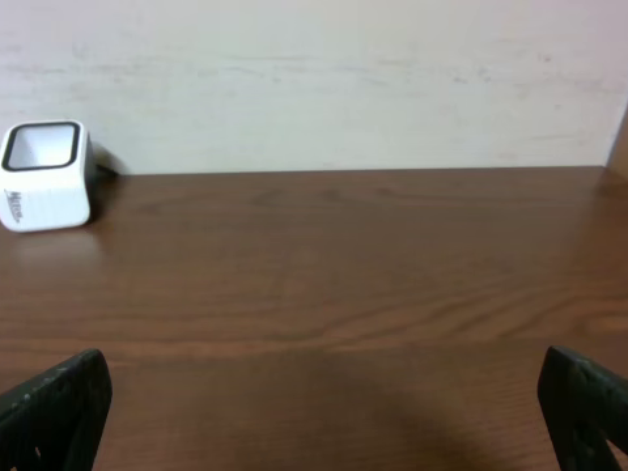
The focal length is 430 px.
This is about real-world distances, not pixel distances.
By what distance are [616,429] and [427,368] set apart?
0.248 m

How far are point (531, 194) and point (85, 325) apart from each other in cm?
53.4

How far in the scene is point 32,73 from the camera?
506 millimetres

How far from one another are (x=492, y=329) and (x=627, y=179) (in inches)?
17.08

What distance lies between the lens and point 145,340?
0.324 meters

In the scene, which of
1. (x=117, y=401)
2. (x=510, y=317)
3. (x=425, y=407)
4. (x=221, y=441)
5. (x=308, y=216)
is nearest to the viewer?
(x=117, y=401)

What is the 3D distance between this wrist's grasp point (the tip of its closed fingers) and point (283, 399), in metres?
0.202

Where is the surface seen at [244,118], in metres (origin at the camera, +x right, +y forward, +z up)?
(-0.092, 0.557, 0.154)

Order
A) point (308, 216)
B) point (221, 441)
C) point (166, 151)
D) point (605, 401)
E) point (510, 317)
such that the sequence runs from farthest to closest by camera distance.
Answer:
1. point (166, 151)
2. point (308, 216)
3. point (510, 317)
4. point (221, 441)
5. point (605, 401)

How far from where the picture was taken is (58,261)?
0.409 meters

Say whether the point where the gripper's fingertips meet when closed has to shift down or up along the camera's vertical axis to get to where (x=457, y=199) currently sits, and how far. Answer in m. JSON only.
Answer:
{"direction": "up", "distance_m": 0.080}

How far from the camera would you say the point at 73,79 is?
0.514 metres

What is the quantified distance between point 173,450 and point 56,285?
0.210 m

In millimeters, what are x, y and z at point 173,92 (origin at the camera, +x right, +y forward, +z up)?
(-176, 532, 180)

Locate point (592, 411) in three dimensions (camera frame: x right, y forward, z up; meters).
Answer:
(0.050, 0.075, -0.032)

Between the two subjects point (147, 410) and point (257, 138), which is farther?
point (257, 138)

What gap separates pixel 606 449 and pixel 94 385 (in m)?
0.100

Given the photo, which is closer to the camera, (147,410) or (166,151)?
(147,410)

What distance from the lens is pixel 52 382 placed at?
0.250ft

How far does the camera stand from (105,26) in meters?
0.488

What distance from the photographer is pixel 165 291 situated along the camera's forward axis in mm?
375

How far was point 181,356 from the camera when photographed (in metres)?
0.311

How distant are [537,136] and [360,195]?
289mm

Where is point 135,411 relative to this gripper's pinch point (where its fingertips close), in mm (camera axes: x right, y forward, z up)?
(-115, 177, -78)

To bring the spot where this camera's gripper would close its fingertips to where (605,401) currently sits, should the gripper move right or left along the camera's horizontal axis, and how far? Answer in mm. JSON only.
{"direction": "right", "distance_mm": 49}

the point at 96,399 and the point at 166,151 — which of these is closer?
the point at 96,399

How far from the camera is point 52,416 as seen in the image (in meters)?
0.072
